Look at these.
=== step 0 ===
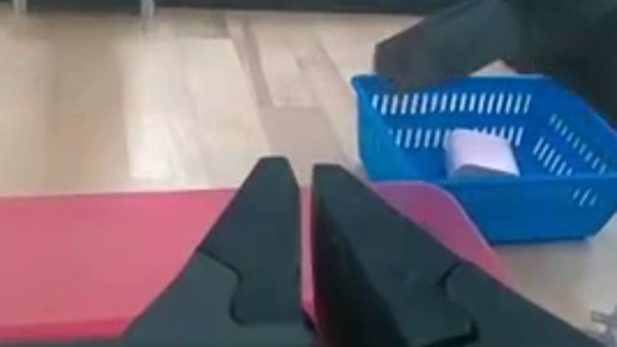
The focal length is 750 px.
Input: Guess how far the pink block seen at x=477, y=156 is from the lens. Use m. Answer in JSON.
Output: {"value_m": 0.480}
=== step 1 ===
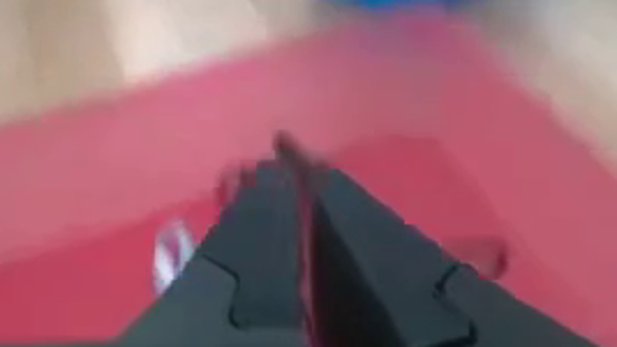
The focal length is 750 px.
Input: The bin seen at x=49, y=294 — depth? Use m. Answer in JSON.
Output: {"value_m": 0.328}
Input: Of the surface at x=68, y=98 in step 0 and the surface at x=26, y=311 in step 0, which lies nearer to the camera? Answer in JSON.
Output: {"value": "surface at x=26, y=311 in step 0"}
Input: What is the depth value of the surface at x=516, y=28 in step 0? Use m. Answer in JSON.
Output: {"value_m": 0.275}
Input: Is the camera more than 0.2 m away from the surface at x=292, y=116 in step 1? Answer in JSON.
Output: {"value": true}
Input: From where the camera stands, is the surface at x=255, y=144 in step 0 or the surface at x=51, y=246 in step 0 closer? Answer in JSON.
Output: {"value": "surface at x=51, y=246 in step 0"}
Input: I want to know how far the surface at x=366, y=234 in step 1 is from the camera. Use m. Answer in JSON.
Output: {"value_m": 0.083}
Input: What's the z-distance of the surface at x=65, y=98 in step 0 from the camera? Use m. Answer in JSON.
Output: {"value_m": 0.508}
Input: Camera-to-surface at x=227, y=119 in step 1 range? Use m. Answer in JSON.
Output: {"value_m": 0.346}
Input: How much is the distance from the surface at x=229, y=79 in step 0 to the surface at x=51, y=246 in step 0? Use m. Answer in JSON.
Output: {"value_m": 0.260}
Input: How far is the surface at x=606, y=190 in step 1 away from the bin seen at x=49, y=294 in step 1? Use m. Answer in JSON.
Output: {"value_m": 0.228}
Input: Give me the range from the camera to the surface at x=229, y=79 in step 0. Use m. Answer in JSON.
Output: {"value_m": 0.565}
